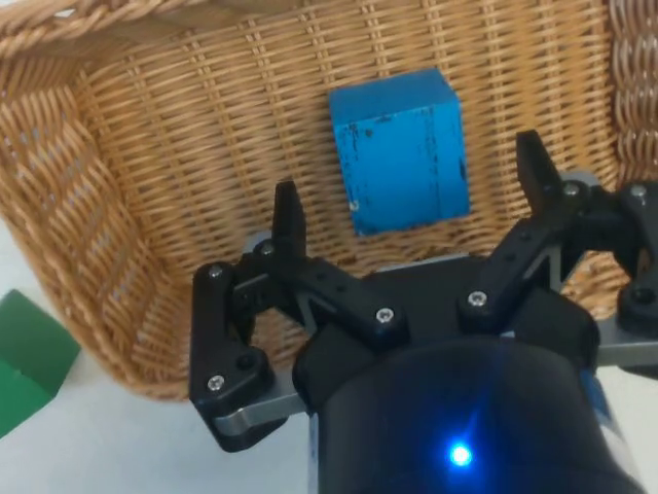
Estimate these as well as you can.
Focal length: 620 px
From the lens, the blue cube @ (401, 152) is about 24.9 cm away.
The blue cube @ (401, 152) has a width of 5.0 cm.
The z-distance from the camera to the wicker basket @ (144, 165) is 30.5 cm.
